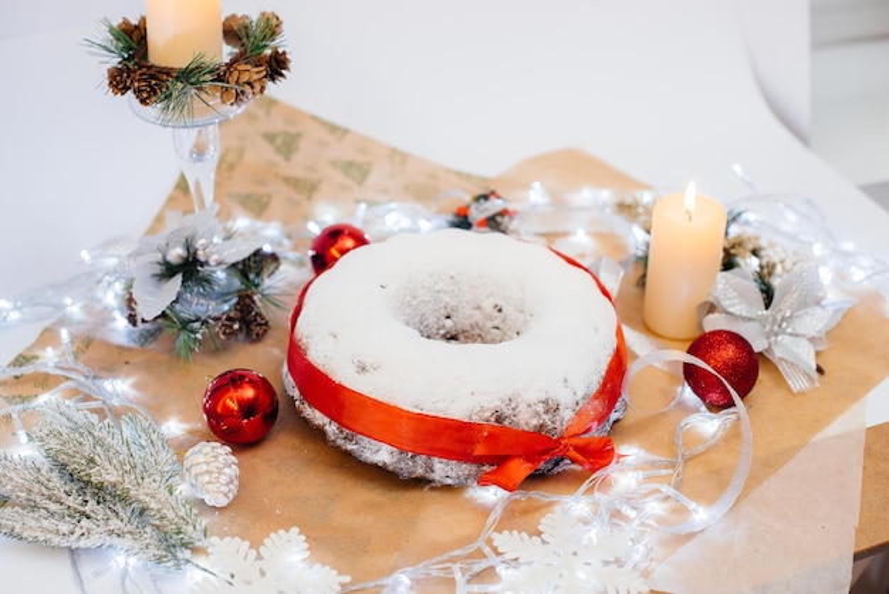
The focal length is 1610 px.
- Camera-to-glass candlestick holder near (195, 141) range?
- 138 cm.
- The cream pillar candle near (682, 262) and the red satin ribbon near (463, 434): which is further from the camera?
- The cream pillar candle.
- How long is the ribbon bow near (553, 451) in actual size?
- 10 cm.
- will need to grip the red christmas bauble near (723, 364), how wide is it
- 6 cm.
- Compute the depth of the red christmas bauble near (723, 364) in camera coordinates.
- 130 cm.
- What's the minimum gripper opening that fits around the glass candlestick holder near (195, 141)?
- 9 cm.
- More than 4 cm wide: is that true of the cream pillar candle near (682, 262)?
- Yes.
